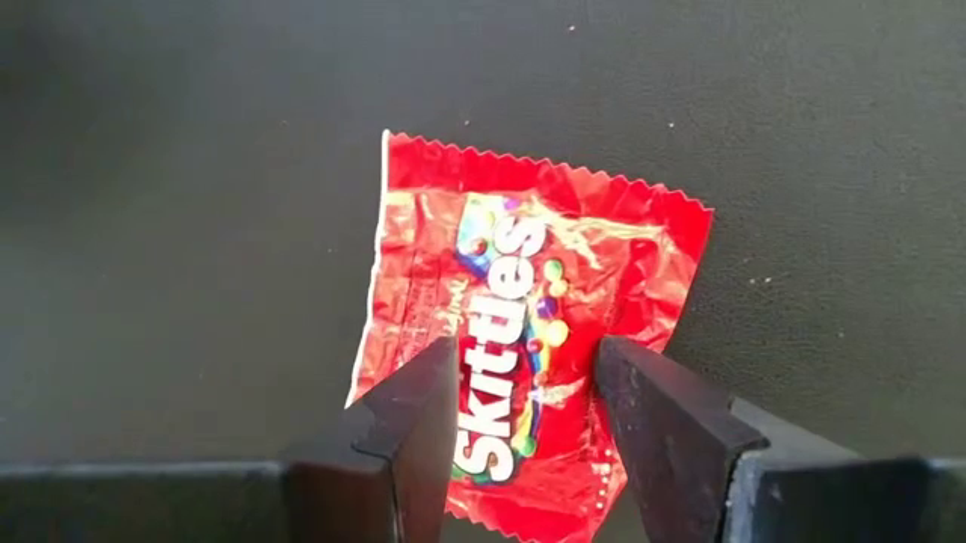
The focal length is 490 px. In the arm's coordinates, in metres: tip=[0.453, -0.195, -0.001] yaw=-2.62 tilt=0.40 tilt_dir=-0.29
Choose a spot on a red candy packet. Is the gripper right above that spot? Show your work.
Red candy packet: pixel (529, 303)
Where the gripper would land: (540, 354)
Error right in the image ≈ -0.002 m
Error up in the image ≈ 0.013 m
Image right, in the arm's axes = (cos(yaw), sin(yaw)) = (cos(-2.62), sin(-2.62)) = (-0.867, -0.498)
Image up, in the arm's axes = (-sin(yaw), cos(yaw)) = (0.498, -0.867)
Move = error right * image right + error up * image up = -0.002 * (-0.867, -0.498) + 0.013 * (0.498, -0.867) = (0.008, -0.010) m
Goal = tip + move = (0.453, -0.195) + (0.008, -0.010) = (0.461, -0.205) m
Distance to move = sqrt(0.008^2 + (-0.010)^2) = 0.013 m
Lined up (within 0.02 m)? 0.013 < 0.02, so yes
